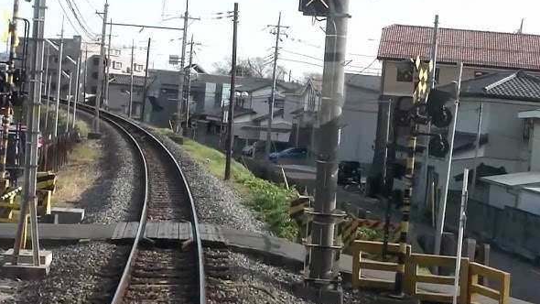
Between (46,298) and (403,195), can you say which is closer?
(46,298)

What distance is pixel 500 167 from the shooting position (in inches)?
1192

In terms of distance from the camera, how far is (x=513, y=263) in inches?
801

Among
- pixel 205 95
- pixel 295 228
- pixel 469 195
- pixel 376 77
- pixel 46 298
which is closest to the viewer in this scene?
pixel 46 298

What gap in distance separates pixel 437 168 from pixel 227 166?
995 centimetres

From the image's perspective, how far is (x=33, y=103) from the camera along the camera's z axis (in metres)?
8.75

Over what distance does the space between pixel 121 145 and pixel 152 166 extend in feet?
28.6

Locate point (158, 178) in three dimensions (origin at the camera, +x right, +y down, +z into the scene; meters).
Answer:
(-3.07, 0.72, 21.16)

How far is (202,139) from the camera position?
196 feet

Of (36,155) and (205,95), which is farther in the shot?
(205,95)

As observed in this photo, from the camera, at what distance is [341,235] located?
12308 mm

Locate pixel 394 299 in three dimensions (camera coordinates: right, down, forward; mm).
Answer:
(1360, 1609, 8340)

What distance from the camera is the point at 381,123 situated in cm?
3937

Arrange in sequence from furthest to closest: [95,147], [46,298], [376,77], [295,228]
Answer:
[376,77]
[95,147]
[295,228]
[46,298]

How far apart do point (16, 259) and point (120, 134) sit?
30.7 m

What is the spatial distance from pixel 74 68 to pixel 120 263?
4087cm

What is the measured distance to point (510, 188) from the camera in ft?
81.8

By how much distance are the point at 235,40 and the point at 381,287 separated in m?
20.0

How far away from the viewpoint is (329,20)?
7735 mm

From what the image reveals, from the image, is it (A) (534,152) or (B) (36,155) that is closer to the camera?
(B) (36,155)

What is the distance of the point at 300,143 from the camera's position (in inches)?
2178

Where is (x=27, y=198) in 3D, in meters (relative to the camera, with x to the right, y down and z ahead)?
(-2.81, 0.54, 8.88)

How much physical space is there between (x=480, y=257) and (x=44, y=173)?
832 cm
